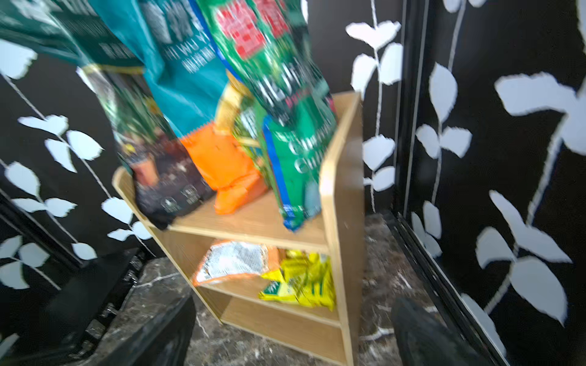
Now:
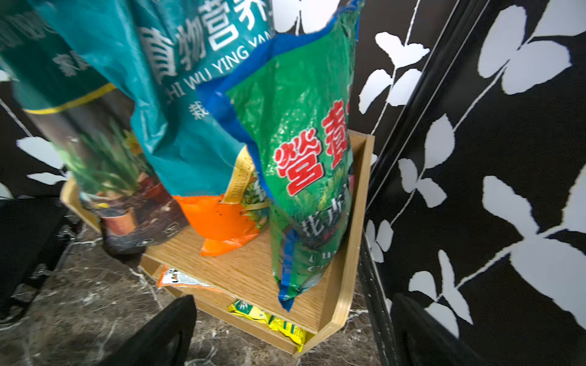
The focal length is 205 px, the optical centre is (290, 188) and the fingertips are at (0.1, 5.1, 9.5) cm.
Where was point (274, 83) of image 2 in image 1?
out of view
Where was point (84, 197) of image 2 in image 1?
[118, 139]
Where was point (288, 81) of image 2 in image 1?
out of view
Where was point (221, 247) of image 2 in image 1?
[231, 200]
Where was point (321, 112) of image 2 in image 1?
out of view
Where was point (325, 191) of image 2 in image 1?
[273, 57]
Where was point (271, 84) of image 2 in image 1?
out of view
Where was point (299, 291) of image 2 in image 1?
[304, 215]
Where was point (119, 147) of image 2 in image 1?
[140, 103]
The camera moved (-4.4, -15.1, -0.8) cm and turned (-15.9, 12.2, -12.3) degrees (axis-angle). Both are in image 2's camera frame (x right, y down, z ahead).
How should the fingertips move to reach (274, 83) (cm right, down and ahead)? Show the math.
Same point in image 1: out of view, so can't triangulate
Depth: about 9.2 cm
Right of the camera: about -0.7 cm
Down from the camera: about -4.4 cm
Offset = (right, down, depth) - fingertips = (-0.7, -4.4, 9.2) - (0.1, 5.1, 9.5) = (-0.8, -9.5, -0.3) cm
If I closed now, would that point be between the fingertips? no
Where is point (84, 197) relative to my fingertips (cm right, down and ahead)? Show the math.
Same point in image 1: (118, 139)
Lens distortion: small
Without the rotation = (118, 139) rotated by (15.9, -12.2, 12.3) degrees = (13, -13)
Shift in y = -13 - 197 = -210 px
Pixels from centre = -13 - 188 = -201 px
Depth = (focal length * move down - pixels from centre * move ahead) / shift = (205 * (-15.1) - (-201) * (-0.8)) / (-210) = (-3095.5 - 160.8) / (-210) = -3256.3 / (-210) = 15.5 cm
Right of the camera = (x - centre x) * depth / focal length = (84 - 290) * 15.5 / 205 = -15.6 cm
Down from the camera = (y - centre y) * depth / focal length = (197 - 188) * 15.5 / 205 = 0.7 cm
Offset = (right, down, depth) - fingertips = (-15.6, 0.7, 15.5) - (0.1, 5.1, 9.5) = (-15.7, -4.4, 6.0) cm
If I closed now, would that point be between the fingertips? no
